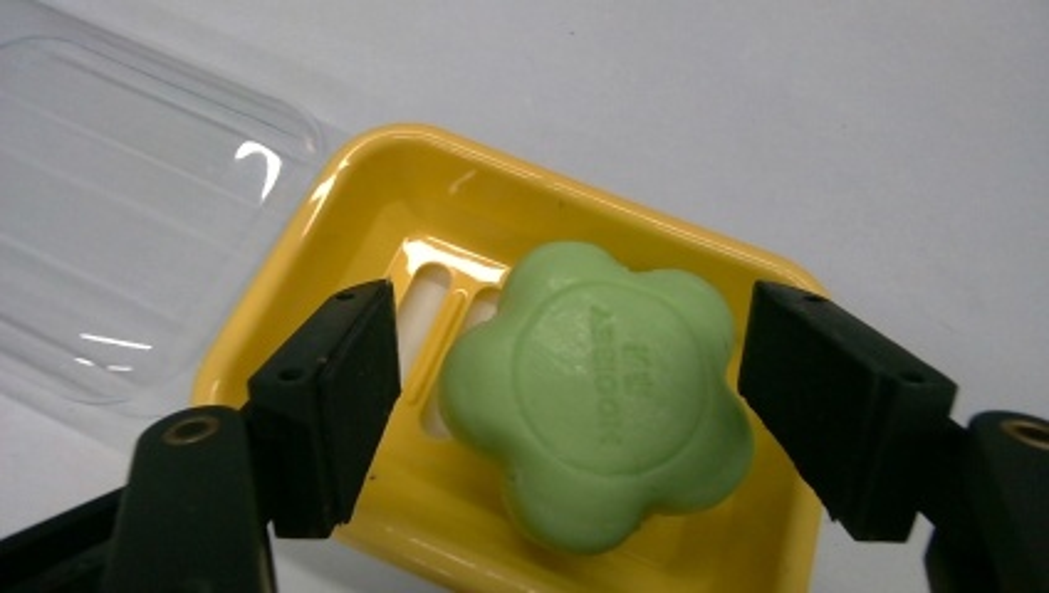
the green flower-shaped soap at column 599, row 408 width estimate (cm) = 5.7
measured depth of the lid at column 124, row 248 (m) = 0.155
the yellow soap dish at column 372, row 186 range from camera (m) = 0.136
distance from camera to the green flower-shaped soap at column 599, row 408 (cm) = 10.1
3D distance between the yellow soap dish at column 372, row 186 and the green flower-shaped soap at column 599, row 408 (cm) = 8.0
